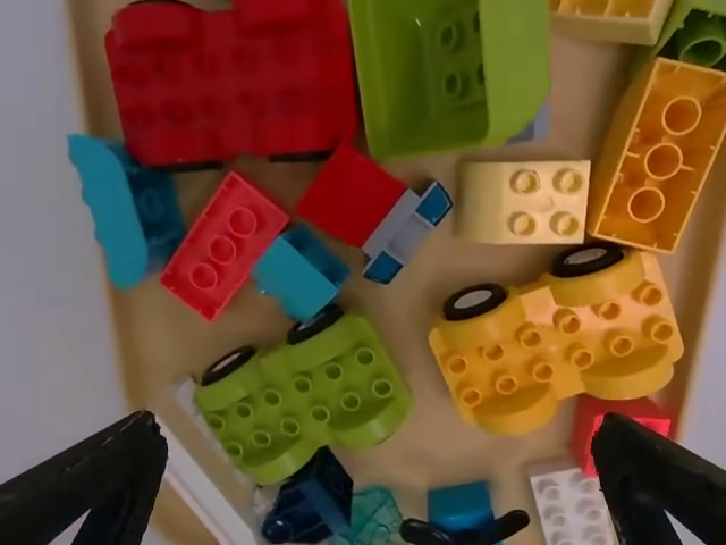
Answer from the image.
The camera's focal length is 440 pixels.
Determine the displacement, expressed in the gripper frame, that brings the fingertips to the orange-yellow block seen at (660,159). Right 0.106 m; up 0.040 m; forward 0.095 m
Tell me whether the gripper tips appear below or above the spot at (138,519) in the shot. Above
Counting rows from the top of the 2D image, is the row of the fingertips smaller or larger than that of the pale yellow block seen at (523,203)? Larger
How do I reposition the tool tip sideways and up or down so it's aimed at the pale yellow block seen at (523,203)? Right 0.058 m; up 0.023 m
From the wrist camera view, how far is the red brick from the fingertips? 0.131 m
